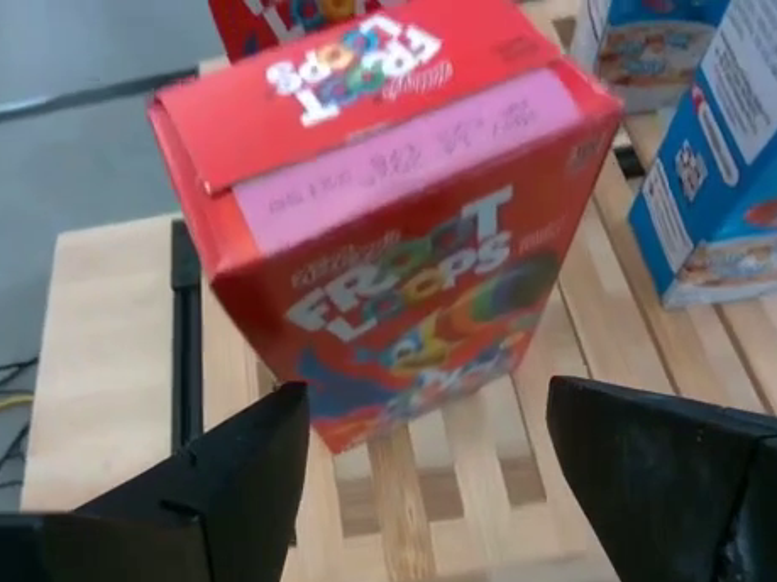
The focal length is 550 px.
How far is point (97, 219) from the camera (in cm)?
129.9
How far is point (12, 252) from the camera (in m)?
1.26
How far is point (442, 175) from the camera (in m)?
0.08
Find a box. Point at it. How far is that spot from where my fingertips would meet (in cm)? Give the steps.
Where the fingertips would meet: at (427, 406), depth: about 11.0 cm
Box: at (383, 154), depth: about 8.5 cm
Forward = object depth - fingertip depth = 8.5 - 11.0 = -2.5 cm
Right of the fingertips: about -0.9 cm
Down from the fingertips: about -4.3 cm
Total distance = sqrt(forward^2 + right^2 + down^2) = sqrt((-2.5)^2 + (-0.9)^2 + (-4.3)^2) = 5.1 cm
